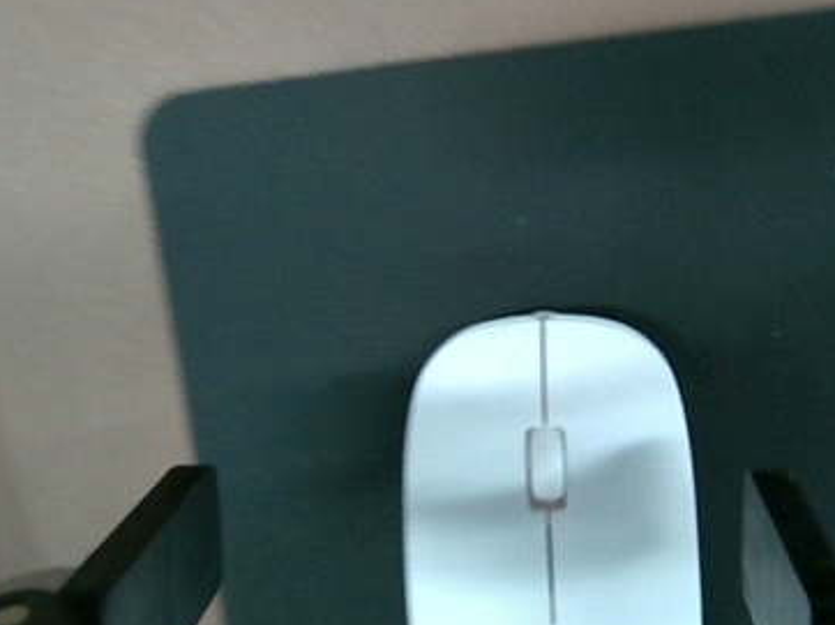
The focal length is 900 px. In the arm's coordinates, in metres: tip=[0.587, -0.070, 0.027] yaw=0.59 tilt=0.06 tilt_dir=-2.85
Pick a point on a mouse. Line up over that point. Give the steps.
Mouse: at (545, 508)
Going straight down, the gripper lands at: (487, 498)
Offset right in the picture ≈ 0.011 m
Offset up in the picture ≈ -0.002 m
Picture right, in the arm's axes = (cos(yaw), sin(yaw)) = (cos(0.59), sin(0.59)) = (0.831, 0.556)
Picture up, in the arm's axes = (-sin(yaw), cos(yaw)) = (-0.556, 0.831)
Move = offset right × picture right + offset up × picture up = 0.011 × (0.831, 0.556) + (-0.002) × (-0.556, 0.831) = (0.010, 0.004) m
Target = tip + move = (0.587, -0.070) + (0.010, 0.004) = (0.597, -0.066) m
Distance to move = √(0.010² + 0.004²) = 0.011 m
Already lined up (within 0.02 m)? 0.011 < 0.02, so yes
